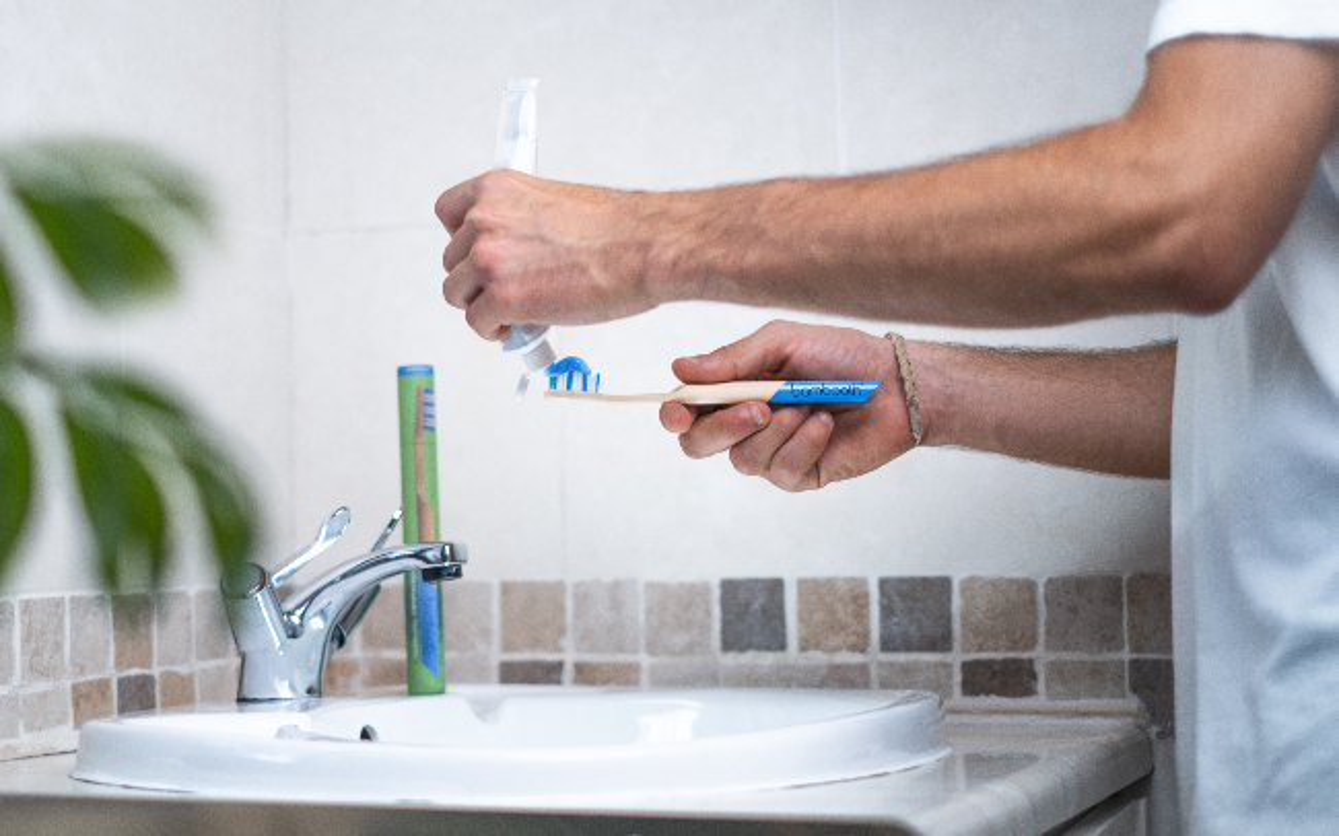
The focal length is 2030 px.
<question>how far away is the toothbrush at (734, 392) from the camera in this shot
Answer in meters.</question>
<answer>around 1.161 m</answer>
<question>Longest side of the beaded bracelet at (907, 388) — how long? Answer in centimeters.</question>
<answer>around 7.2 cm</answer>
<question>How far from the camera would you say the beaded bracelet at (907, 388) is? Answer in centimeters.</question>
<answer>around 126.0 cm</answer>
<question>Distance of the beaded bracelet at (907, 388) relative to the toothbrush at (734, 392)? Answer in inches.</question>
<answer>around 5.8 in</answer>
